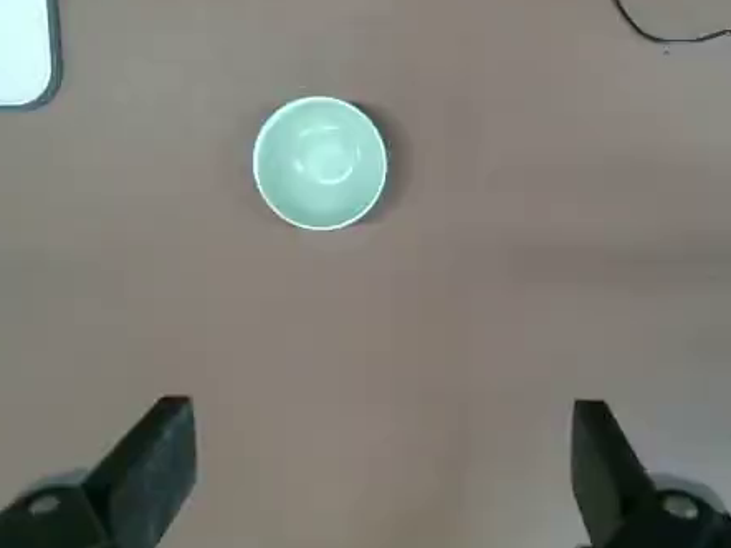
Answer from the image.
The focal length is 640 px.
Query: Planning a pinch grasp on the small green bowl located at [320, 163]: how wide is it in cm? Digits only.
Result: 12.4
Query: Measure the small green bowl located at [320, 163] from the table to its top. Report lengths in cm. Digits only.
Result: 3.7
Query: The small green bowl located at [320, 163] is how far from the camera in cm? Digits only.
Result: 62.3
